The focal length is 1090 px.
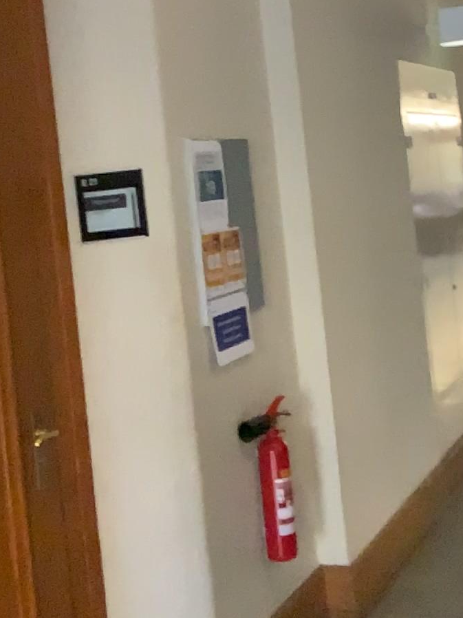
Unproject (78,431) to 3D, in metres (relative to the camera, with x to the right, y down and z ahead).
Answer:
(-0.46, 0.37, 3.45)

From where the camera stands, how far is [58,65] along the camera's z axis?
333 cm

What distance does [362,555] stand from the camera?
4.32m

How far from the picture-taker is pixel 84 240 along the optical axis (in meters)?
3.37

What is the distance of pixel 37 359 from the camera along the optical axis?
3249 millimetres

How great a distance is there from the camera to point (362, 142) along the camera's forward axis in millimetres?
4631

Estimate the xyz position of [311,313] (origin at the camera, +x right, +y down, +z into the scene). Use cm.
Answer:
(30, 2, 417)

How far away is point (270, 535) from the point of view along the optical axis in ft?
12.3

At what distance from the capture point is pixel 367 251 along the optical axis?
4.61 metres

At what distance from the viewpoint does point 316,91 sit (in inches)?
166

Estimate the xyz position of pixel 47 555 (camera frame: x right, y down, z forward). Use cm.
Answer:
(-52, 69, 326)

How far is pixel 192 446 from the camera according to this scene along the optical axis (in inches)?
134

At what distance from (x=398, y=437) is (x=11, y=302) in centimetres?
220
